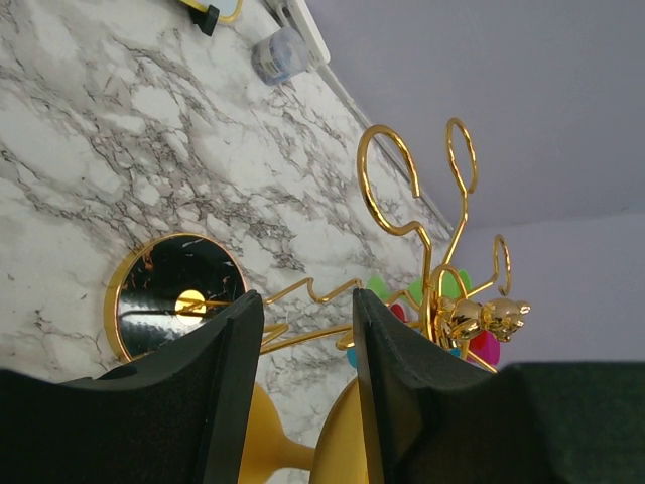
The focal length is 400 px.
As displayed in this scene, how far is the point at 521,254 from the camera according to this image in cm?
101.1

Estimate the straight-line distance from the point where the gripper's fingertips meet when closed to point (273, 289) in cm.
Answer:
38.7

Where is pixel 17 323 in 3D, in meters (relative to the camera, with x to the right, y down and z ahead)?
(-0.240, 0.059, 0.303)

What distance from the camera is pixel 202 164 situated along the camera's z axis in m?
0.45

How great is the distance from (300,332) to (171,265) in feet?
0.77

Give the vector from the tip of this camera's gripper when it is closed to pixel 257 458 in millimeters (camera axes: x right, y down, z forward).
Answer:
(-24, 78, 30)

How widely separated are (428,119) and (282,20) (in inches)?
12.97

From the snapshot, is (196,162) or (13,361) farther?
(196,162)

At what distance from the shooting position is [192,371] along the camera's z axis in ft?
0.25

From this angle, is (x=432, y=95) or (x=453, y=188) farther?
(x=453, y=188)

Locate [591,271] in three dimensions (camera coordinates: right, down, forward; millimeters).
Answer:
(610, 56, 901)

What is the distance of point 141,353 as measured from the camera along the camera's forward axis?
14.12 inches

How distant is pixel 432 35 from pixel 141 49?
423 millimetres

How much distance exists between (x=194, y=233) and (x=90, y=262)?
0.333 ft

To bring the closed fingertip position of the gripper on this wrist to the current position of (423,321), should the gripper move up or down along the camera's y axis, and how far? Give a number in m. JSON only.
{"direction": "down", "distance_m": 0.023}

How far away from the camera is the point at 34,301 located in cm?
31.4

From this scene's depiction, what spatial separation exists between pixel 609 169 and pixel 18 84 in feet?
3.11

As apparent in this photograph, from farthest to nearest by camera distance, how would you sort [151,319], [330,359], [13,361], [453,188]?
[453,188] > [330,359] > [151,319] > [13,361]

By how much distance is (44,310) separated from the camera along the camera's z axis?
31.9cm

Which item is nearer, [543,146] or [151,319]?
[151,319]

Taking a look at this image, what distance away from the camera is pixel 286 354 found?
538 millimetres

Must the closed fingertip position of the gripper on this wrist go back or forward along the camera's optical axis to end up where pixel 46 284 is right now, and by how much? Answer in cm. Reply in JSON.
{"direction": "forward", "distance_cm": 17.2}

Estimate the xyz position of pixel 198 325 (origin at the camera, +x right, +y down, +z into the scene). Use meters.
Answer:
(-0.133, 0.080, 0.408)

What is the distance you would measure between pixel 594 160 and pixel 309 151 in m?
0.58

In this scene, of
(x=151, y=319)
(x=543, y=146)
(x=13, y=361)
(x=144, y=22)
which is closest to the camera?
(x=13, y=361)

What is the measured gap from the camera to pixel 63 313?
0.33 metres

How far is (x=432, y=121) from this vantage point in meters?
0.77
